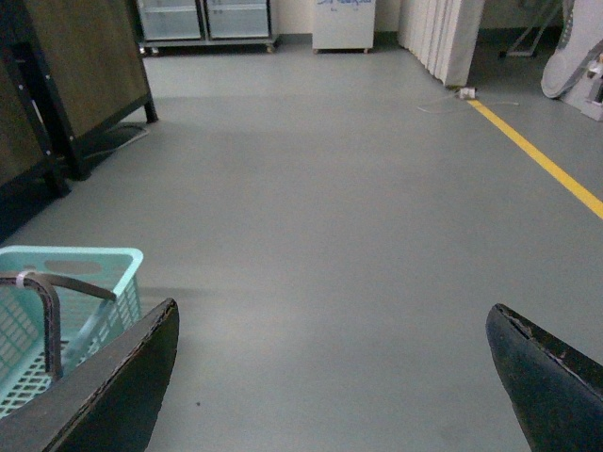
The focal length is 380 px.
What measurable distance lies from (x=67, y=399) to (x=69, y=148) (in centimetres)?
150.1

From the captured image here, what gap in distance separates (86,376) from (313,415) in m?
0.65

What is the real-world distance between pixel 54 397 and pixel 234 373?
2.294 feet

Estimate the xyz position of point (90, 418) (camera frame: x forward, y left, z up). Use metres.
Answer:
(0.064, 0.036, -0.033)

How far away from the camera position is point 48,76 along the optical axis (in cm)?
118.3

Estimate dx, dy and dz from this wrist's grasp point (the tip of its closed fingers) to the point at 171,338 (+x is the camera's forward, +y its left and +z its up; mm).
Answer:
(-8, 40, -4)

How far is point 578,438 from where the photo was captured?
0.07 metres

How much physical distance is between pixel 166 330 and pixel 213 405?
655 millimetres

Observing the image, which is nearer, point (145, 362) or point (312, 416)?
point (145, 362)

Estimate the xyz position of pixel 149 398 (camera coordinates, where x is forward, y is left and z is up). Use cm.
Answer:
(8.3, 3.4, -3.7)

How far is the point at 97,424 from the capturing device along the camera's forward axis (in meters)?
0.07

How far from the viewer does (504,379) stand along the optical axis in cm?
9.1

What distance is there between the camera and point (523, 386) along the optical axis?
0.09 metres

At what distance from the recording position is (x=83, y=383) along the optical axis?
6.8 centimetres

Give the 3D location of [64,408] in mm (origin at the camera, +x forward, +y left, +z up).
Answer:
(63, 40, -30)

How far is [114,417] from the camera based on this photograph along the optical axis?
71mm

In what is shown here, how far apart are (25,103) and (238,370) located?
105.1 centimetres

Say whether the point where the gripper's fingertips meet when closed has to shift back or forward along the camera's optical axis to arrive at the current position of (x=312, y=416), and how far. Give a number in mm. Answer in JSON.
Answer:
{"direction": "forward", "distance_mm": 541}

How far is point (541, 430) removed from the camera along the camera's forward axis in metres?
0.08

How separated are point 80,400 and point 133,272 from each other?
24.56 inches

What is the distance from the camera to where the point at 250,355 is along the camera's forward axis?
0.74 m

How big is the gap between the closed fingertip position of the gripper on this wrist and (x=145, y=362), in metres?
0.05
